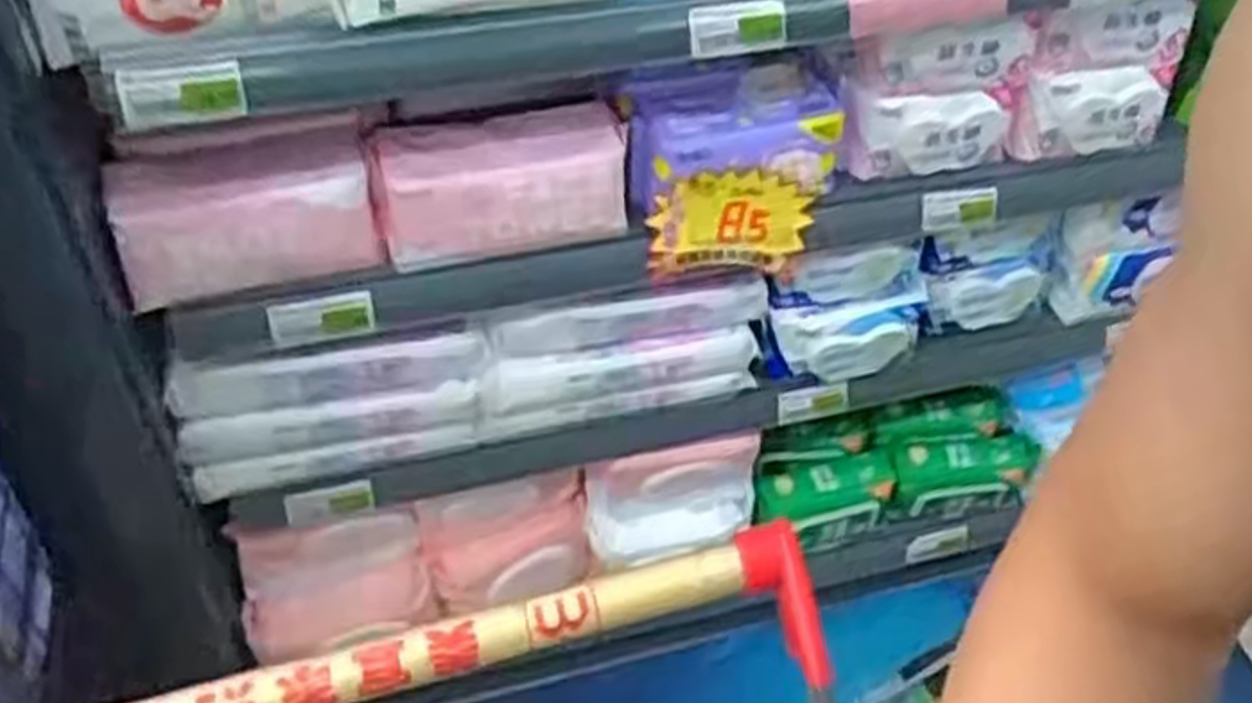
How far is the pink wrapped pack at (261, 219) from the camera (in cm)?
101.5
